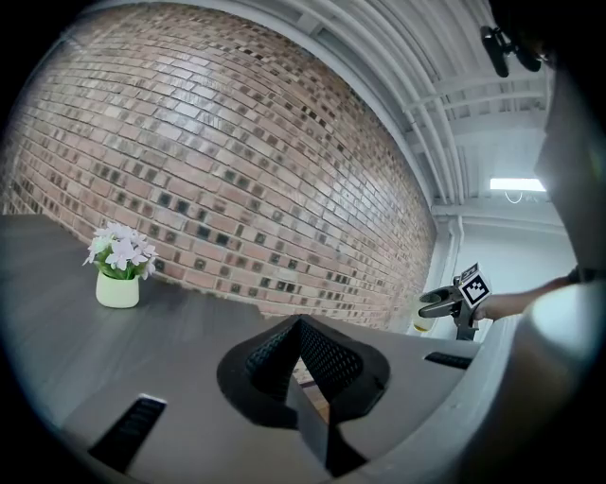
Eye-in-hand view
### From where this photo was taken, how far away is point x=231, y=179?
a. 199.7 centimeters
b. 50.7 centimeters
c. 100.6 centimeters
b

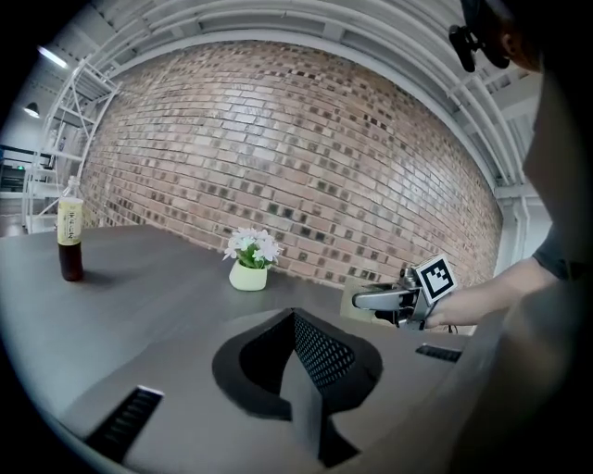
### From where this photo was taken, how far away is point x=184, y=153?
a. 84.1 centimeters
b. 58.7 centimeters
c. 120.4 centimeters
b

